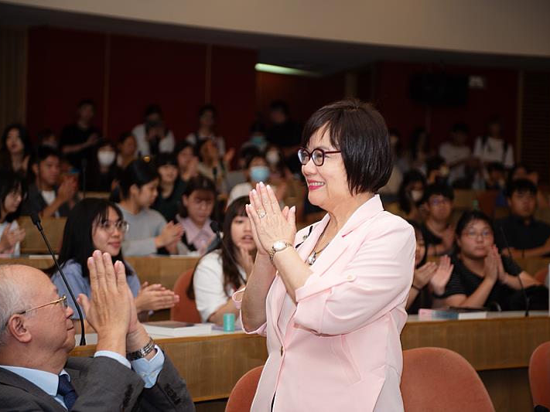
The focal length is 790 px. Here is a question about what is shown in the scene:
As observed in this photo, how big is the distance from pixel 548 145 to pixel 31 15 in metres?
7.10

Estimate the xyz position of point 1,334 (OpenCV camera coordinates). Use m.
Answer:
(-0.61, 0.29, 1.77)

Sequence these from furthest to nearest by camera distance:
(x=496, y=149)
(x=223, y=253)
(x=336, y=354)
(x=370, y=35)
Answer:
(x=496, y=149)
(x=370, y=35)
(x=223, y=253)
(x=336, y=354)

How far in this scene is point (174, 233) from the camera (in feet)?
14.7

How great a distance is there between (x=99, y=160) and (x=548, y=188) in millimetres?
5271

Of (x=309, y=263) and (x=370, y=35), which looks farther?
(x=370, y=35)

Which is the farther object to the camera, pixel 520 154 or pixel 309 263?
pixel 520 154

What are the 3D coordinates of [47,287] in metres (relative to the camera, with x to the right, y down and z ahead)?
(-0.53, 0.19, 1.83)

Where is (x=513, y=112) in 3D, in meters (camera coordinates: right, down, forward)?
(3.34, -1.31, 10.97)

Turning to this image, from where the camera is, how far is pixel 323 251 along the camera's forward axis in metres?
1.81

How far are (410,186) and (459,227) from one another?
2.43 m

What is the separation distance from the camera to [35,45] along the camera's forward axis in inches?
351

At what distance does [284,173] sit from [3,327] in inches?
227

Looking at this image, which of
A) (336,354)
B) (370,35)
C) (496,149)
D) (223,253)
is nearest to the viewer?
(336,354)

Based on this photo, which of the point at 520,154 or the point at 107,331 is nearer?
the point at 107,331

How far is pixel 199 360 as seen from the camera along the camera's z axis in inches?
102

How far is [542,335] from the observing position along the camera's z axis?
3288 mm

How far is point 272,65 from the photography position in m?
11.3

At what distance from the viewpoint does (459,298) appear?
387 cm

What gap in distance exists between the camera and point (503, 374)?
129 inches

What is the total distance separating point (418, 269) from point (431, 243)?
1616mm

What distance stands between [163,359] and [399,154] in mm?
7649

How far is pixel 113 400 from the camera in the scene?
1660 millimetres
